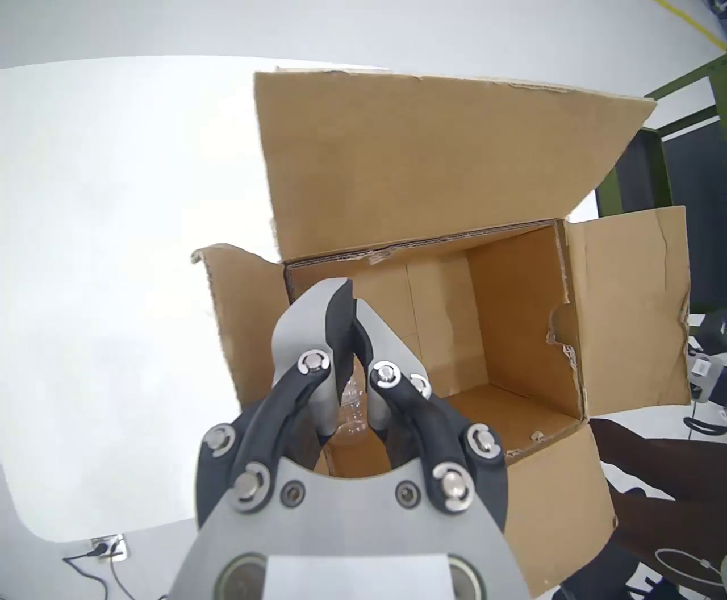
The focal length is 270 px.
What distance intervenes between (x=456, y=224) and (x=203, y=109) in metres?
0.352

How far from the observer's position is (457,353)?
41.8cm

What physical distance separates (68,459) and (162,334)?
0.184 metres

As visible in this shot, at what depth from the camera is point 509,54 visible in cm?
69.9

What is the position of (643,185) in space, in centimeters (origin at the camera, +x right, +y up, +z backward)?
(104.6, 42.3, -88.9)

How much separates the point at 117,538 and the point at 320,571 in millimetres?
1293

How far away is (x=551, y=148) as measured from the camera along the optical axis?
0.594 feet

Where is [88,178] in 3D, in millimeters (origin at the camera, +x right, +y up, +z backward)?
(-316, 148, -300)

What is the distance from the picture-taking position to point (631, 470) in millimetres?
807

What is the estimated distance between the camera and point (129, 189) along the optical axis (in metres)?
0.313

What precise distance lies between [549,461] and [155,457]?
45.2 centimetres

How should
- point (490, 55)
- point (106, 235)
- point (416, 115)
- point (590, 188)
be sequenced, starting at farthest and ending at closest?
1. point (490, 55)
2. point (106, 235)
3. point (590, 188)
4. point (416, 115)

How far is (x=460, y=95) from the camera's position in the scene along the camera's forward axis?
13.2cm

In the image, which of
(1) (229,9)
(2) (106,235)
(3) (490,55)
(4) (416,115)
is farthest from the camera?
(3) (490,55)

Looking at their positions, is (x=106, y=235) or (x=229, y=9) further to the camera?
(x=229, y=9)

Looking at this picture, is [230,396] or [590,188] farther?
[230,396]

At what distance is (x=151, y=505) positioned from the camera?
12.45 inches

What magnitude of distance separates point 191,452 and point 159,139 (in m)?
0.394

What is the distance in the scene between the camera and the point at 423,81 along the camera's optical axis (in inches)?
4.76

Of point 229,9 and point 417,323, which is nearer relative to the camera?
point 417,323

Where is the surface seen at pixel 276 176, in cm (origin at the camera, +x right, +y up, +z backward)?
(-4.0, 6.6, -14.0)

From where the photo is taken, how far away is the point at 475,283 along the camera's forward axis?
41.6 cm

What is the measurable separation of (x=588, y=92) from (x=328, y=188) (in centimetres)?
16.8
